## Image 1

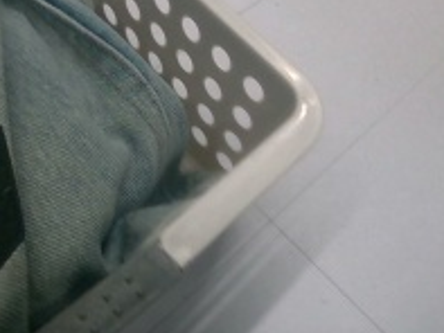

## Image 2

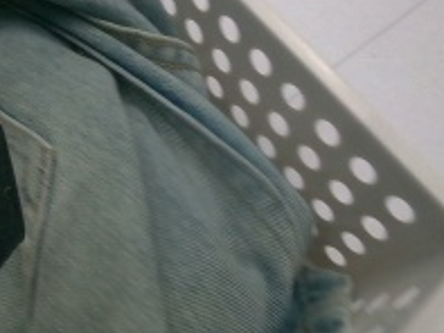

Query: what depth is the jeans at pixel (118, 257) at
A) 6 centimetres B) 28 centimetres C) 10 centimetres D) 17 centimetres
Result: C
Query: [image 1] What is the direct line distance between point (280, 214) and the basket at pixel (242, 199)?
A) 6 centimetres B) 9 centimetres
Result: B
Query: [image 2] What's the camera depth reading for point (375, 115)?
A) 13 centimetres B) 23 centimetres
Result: A
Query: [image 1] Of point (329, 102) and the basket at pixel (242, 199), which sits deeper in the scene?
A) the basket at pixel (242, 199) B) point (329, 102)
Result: B
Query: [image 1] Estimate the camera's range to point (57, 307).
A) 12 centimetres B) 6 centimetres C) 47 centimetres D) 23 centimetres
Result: A
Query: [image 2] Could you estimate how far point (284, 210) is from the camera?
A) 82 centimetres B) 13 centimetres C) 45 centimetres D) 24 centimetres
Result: B
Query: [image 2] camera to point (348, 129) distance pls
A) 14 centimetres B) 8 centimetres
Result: A
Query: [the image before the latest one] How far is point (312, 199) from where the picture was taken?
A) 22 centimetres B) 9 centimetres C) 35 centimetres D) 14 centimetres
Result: A
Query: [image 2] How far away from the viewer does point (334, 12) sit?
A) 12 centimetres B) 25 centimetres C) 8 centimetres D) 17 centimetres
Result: B
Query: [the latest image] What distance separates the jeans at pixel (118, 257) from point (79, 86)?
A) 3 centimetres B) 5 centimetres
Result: B
